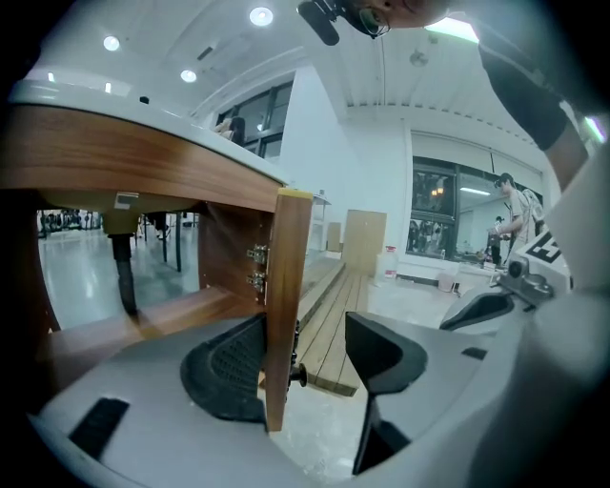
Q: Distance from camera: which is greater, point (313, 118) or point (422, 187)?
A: point (313, 118)
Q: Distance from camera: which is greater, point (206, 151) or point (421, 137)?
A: point (421, 137)
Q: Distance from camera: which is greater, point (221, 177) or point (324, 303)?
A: point (324, 303)
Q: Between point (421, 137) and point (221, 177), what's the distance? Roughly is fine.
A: about 10 ft
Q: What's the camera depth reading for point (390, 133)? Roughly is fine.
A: about 6 ft
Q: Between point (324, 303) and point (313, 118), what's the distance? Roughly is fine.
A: about 11 ft
